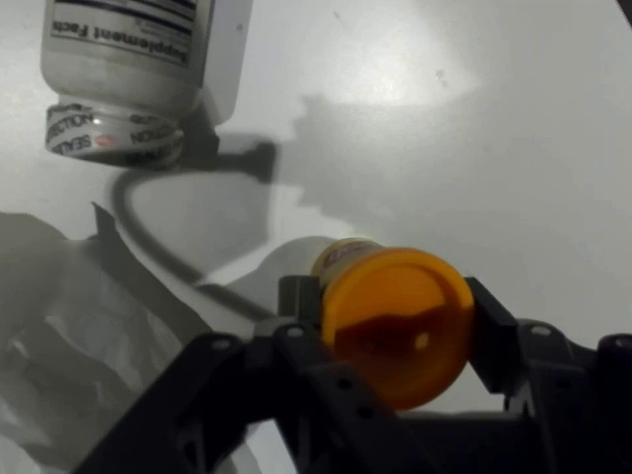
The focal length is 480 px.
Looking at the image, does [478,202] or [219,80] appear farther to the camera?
[478,202]

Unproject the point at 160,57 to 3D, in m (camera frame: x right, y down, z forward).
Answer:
(-0.044, -0.051, 0.135)

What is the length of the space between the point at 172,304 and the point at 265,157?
71 millimetres

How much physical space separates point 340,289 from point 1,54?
0.14m

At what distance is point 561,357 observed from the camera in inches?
4.50

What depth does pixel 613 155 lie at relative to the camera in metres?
0.21

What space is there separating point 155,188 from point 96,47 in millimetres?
64

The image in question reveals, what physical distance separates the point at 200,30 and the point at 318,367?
0.11m

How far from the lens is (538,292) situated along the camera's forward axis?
225 mm

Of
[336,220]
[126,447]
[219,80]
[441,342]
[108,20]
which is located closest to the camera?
[126,447]

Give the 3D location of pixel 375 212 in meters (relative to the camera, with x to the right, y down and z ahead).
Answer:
(0.025, -0.010, 0.202)

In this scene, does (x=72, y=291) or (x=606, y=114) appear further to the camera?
(x=606, y=114)

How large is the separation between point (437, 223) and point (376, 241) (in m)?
0.03

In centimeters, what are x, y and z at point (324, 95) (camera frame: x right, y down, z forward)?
(0.3, -5.5, 18.7)

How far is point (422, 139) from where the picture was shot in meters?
0.20

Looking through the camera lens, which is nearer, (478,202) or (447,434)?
(447,434)

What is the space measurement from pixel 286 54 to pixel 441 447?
0.14 metres

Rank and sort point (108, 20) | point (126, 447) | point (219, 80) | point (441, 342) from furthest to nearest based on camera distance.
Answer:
point (219, 80)
point (441, 342)
point (108, 20)
point (126, 447)

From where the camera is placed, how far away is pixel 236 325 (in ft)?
0.67

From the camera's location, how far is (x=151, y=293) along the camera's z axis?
19.4 cm

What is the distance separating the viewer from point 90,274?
6.48 inches

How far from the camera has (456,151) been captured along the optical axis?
201 mm

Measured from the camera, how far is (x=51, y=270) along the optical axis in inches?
6.03
